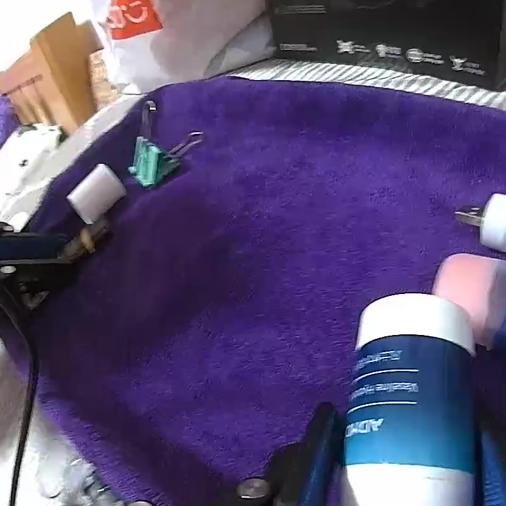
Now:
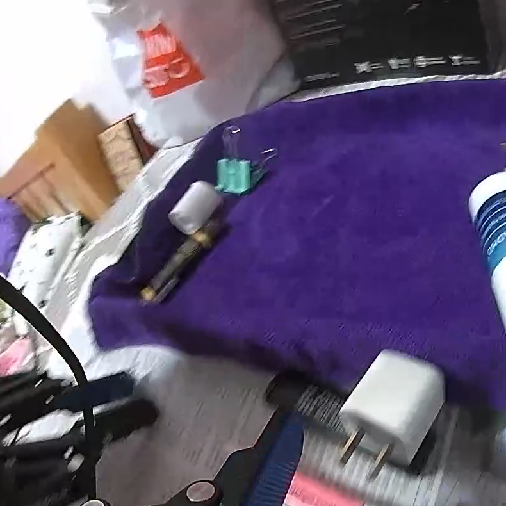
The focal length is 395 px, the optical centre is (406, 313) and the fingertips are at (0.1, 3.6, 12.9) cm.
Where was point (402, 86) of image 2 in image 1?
[361, 87]
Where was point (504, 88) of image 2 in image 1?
[494, 125]
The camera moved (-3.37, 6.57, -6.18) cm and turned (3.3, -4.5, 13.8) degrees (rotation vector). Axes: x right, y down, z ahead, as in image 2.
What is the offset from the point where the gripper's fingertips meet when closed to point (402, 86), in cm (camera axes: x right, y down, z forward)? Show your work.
Match in image 1: (361, 87)
Lens distortion: too large to triangulate
Depth by eye: about 25.7 cm
Right of the camera: about -0.3 cm
Down from the camera: about -16.8 cm
Offset = (right, down, depth) - fingertips = (-0.3, -16.8, 25.7) - (0.1, 3.6, 12.9) = (-0.4, -20.4, 12.8) cm
Would closing now pinch that exact spot? no
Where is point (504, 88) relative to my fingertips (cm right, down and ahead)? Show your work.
Match in image 1: (494, 125)
Lens distortion: too large to triangulate
Depth by eye: about 23.4 cm
Right of the camera: about 6.7 cm
Down from the camera: about -15.4 cm
Offset = (right, down, depth) - fingertips = (6.7, -15.4, 23.4) - (0.1, 3.6, 12.9) = (6.6, -19.0, 10.5) cm
Would closing now pinch that exact spot? no
